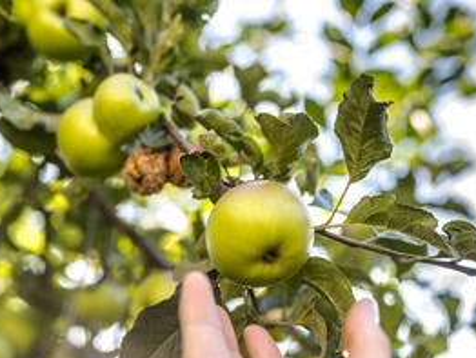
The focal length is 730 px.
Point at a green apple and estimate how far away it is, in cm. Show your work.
Pixel: (258, 233)
Endpoints: (211, 260), (306, 209)
Size in the image = √((306 - 211)² + (260 - 209)²) = 108 px
Real size ≈ 6.5 cm
Depth = focal length × real size / size in the image = 730 × 6.5 / 108 = 43.9 cm
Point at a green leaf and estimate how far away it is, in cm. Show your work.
Pixel: (362, 128)
Endpoints: (362, 75), (364, 177)
Size in the image = √((364 - 362)² + (177 - 75)²) = 102 px
Real size ≈ 6.3 cm
Depth = focal length × real size / size in the image = 730 × 6.3 / 102 = 45.1 cm
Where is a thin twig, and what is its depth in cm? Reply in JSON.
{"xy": [455, 264], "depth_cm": 45.5}
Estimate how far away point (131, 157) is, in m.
0.60
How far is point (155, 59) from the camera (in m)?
0.62
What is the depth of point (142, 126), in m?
0.57
